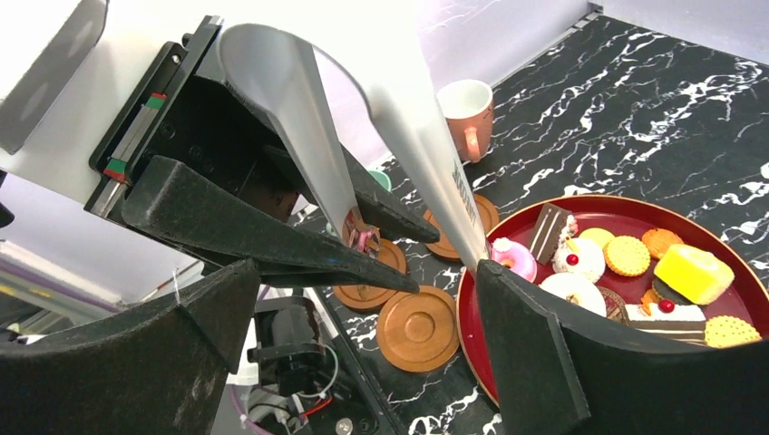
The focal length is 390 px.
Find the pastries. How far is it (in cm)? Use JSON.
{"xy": [626, 256], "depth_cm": 44.3}
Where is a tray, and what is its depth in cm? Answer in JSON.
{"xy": [669, 219], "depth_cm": 45.3}
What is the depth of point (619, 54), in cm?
65.8
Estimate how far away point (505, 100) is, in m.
0.676
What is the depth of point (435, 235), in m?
0.187
